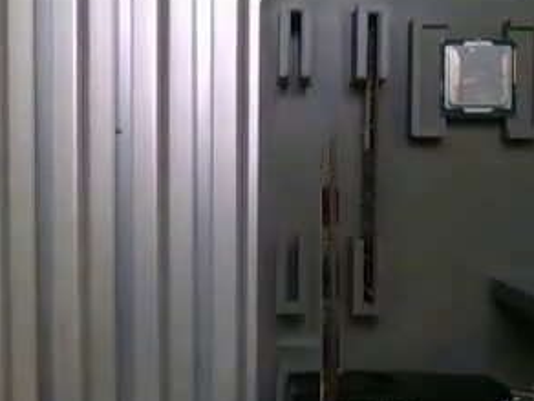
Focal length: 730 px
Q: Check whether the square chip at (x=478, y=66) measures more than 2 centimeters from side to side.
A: Yes
